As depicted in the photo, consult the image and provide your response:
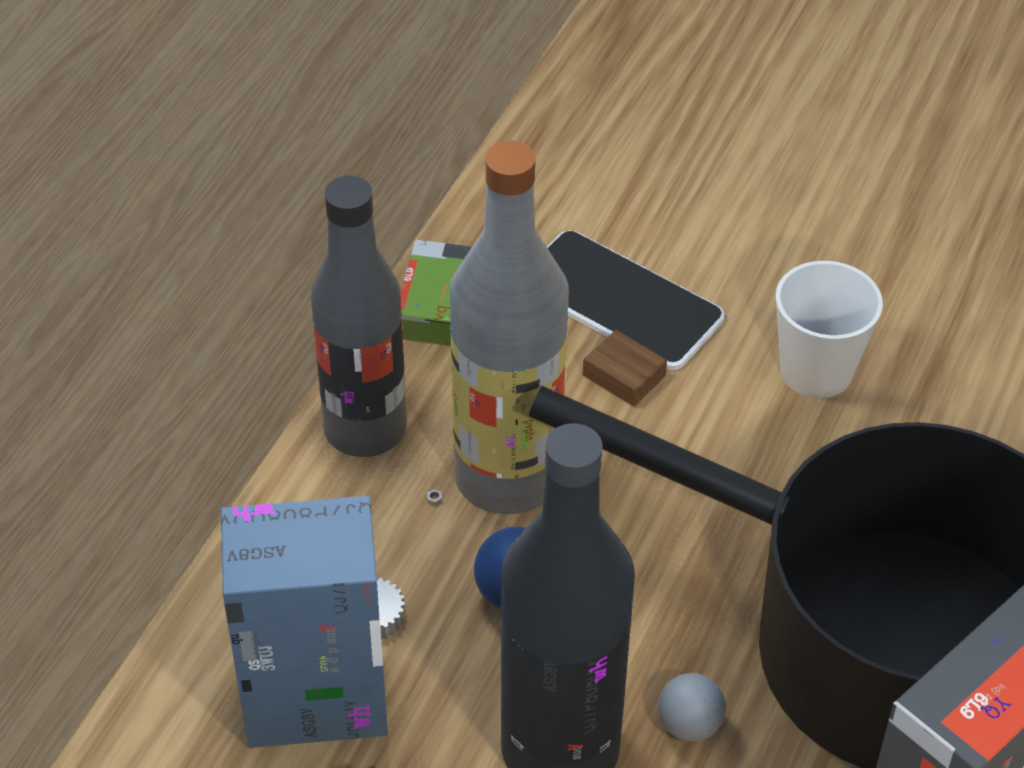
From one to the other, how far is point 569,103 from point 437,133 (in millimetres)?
1344

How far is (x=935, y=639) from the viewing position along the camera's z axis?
139.5cm

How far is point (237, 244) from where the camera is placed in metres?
2.922

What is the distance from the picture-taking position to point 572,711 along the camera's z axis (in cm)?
124.6

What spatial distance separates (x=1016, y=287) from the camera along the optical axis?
1.610 meters

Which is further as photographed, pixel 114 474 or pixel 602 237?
pixel 114 474

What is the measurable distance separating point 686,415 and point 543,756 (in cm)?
33.0

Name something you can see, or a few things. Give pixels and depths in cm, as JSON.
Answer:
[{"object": "ball", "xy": [691, 707], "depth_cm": 131.8}, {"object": "block", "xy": [624, 367], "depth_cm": 152.8}]

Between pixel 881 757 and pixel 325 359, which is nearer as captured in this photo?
pixel 881 757

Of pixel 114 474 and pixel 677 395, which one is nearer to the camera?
pixel 677 395

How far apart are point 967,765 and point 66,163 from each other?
2.239 m

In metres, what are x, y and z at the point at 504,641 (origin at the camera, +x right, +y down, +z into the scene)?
(-0.004, 0.150, 1.237)

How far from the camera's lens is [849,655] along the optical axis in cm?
125.6

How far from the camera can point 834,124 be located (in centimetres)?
172.8

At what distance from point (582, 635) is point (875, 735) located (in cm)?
22.9

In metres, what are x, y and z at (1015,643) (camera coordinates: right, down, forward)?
(0.252, 0.130, 1.060)

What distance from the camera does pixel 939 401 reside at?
5.036 feet

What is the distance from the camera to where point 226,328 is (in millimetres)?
2819
